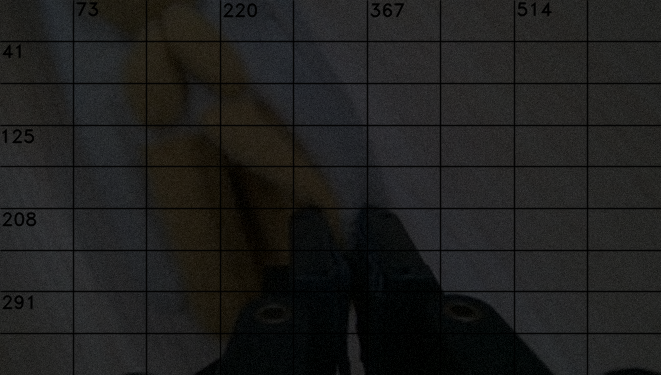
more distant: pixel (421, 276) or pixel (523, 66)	Pixel (523, 66).
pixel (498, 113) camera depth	20.4 cm.
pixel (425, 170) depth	18.7 cm.
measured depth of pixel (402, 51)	21.0 cm.
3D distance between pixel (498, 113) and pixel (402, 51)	5.1 cm.
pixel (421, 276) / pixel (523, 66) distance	17.5 cm.
